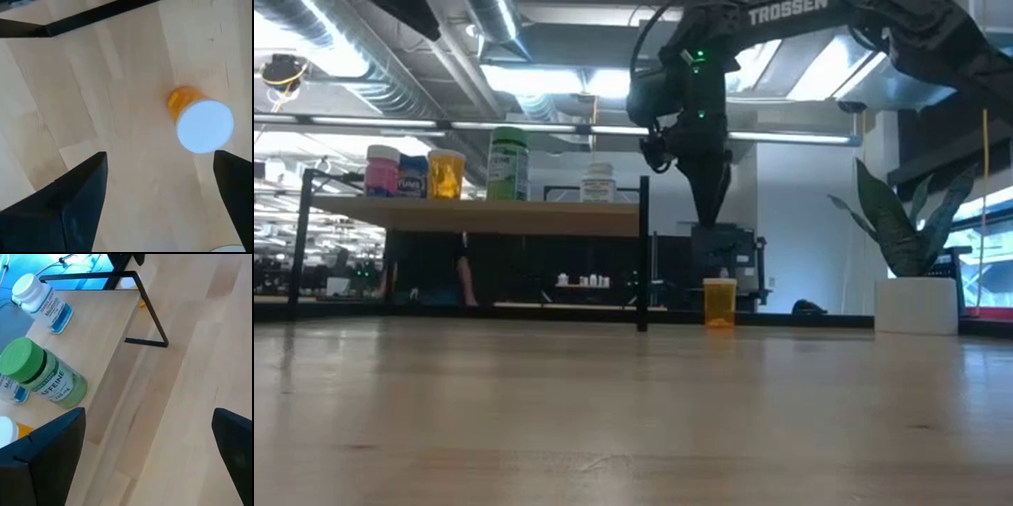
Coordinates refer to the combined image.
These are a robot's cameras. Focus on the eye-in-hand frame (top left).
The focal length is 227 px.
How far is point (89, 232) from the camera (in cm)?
8.3
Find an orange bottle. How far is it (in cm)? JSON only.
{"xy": [199, 120], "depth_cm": 17.3}
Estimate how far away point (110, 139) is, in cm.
23.7
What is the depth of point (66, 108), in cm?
22.4
